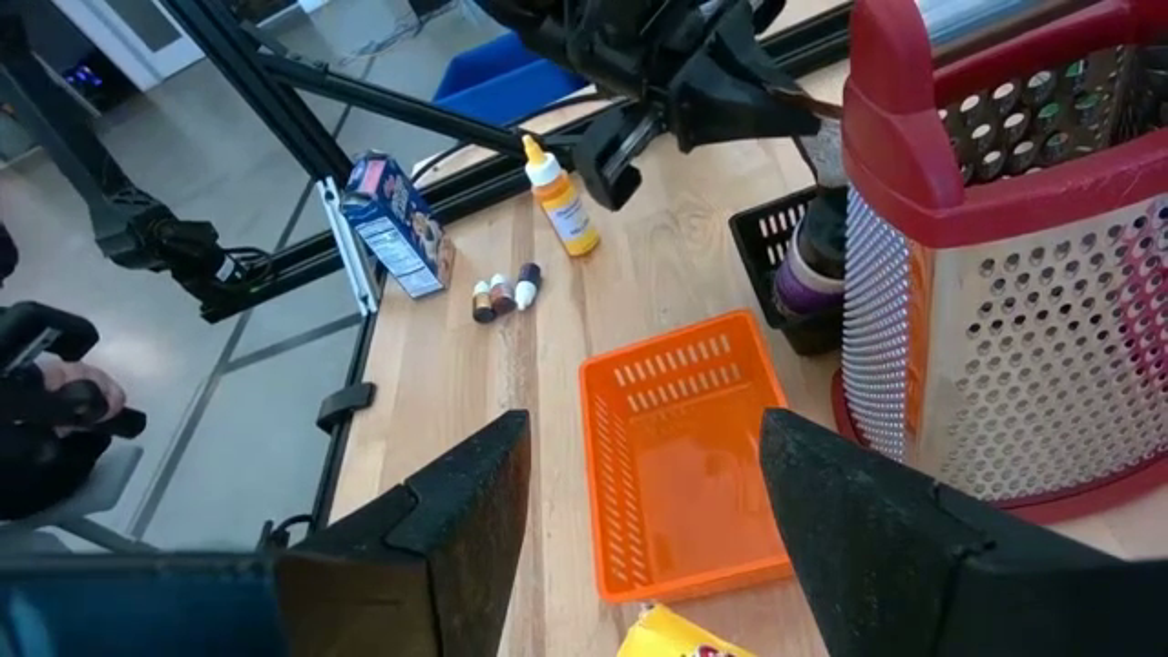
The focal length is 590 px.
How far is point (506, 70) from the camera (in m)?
2.381
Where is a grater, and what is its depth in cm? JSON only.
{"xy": [1008, 145], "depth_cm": 24.6}
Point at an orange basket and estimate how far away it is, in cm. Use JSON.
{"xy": [679, 391], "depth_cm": 39.0}
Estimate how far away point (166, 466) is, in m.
2.139
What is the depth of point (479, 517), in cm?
7.3
